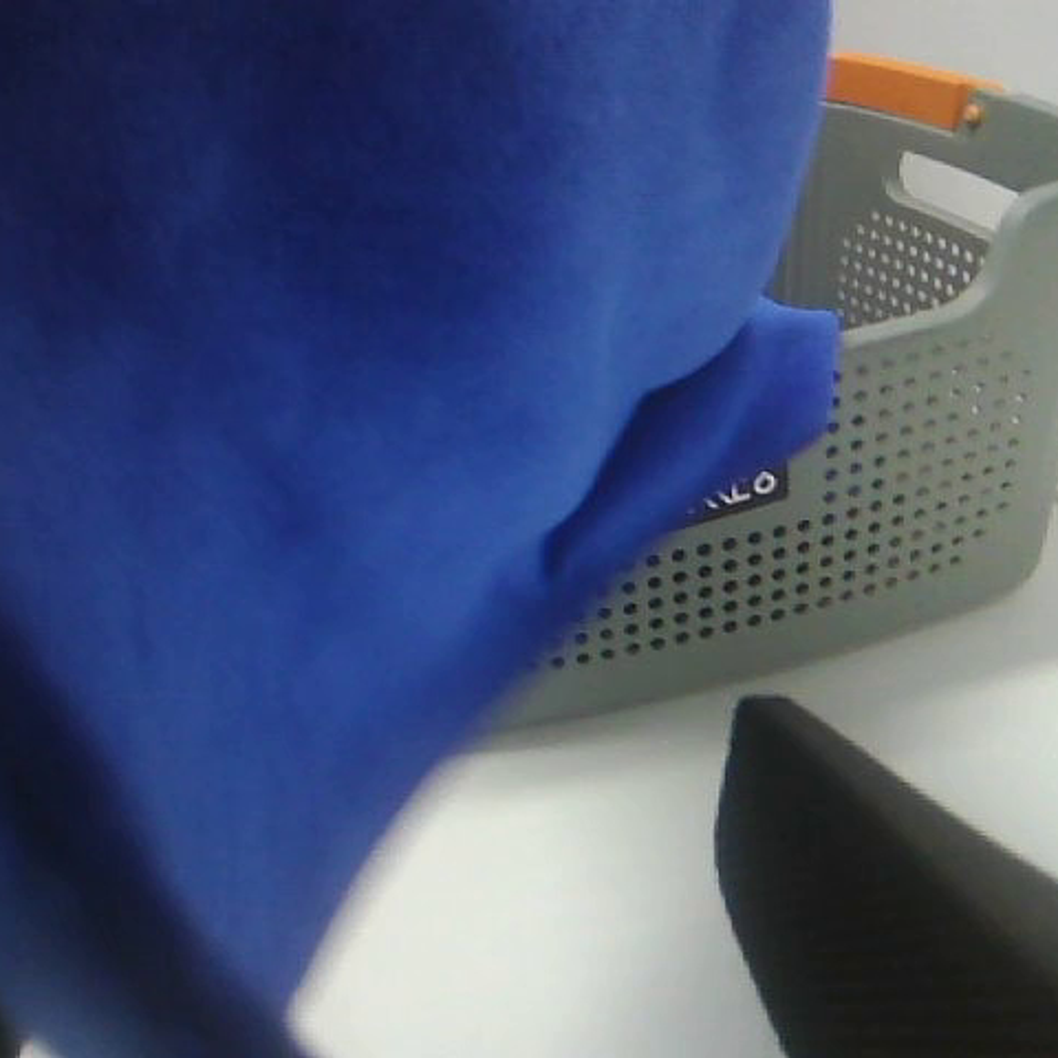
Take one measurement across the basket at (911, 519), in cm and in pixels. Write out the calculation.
Actual size ≈ 23.7 cm
Edges: (752, 675), (1039, 104)
Apparent size = √((1039 - 752)² + (675 - 104)²) = 639 px
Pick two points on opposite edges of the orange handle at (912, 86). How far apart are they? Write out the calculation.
Actual size ≈ 2.1 cm
Edges: (906, 118), (917, 66)
Apparent size = √((917 - 906)² + (118 - 66)²) = 53 px
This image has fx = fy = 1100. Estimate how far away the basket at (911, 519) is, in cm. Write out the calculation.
Depth = focal length · actual size / apparent size = 1100 · 23.7 / 639 = 40.8 cm
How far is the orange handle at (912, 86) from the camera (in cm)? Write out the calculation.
Depth = focal length · actual size / apparent size = 1100 · 2.1 / 53 = 43.6 cm
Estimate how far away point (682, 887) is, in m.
0.38
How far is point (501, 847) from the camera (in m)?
0.41
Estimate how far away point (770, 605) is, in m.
0.42
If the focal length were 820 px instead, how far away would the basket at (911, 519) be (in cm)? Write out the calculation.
Depth = focal length · actual size / apparent size = 820 · 23.7 / 639 = 30.4 cm
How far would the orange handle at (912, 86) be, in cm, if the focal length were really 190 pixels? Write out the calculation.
Depth = focal length · actual size / apparent size = 190 · 2.1 / 53 = 7.5 cm
